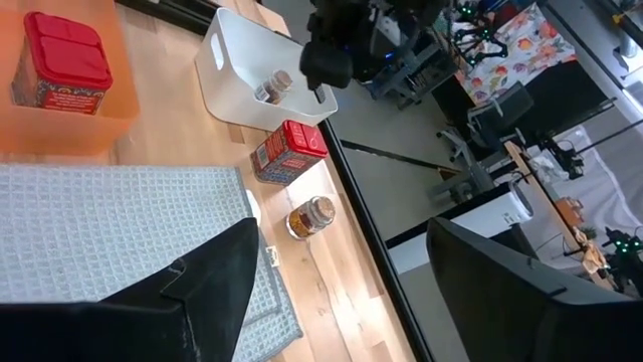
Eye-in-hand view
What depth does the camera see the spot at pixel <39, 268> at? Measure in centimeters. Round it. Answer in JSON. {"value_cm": 23}
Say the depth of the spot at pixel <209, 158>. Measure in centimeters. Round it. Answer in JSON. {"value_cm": 40}
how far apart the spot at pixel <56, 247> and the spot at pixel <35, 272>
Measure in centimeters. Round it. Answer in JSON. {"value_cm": 2}
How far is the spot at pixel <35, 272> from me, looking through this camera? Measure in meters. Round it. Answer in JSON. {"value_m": 0.23}
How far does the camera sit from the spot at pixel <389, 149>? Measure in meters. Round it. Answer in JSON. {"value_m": 3.07}
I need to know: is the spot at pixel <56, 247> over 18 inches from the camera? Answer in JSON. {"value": false}
